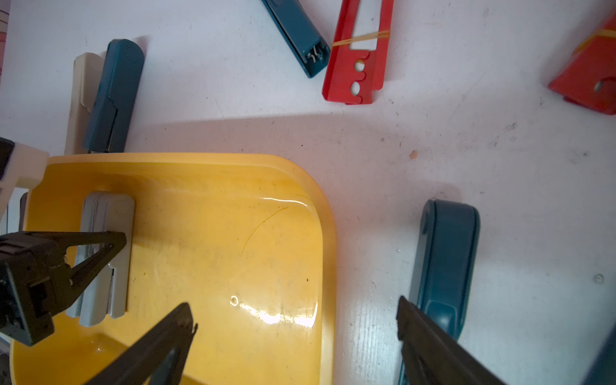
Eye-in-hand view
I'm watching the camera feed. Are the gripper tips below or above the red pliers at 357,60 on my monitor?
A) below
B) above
A
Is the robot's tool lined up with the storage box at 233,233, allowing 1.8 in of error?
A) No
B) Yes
A
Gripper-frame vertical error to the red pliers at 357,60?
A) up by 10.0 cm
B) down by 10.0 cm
A
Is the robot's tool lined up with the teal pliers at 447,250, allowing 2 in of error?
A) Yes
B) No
B
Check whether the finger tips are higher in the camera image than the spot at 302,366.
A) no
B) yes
B
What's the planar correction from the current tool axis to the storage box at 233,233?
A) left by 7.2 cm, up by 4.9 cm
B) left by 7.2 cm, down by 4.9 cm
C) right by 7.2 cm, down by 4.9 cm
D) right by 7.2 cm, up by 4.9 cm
B
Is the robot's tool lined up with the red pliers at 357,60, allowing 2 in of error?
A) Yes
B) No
B
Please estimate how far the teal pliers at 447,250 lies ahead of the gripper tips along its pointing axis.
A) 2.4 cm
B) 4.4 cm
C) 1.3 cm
B
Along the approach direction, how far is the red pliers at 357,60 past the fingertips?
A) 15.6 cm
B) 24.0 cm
A
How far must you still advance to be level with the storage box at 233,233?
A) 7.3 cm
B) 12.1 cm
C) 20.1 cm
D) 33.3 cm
B
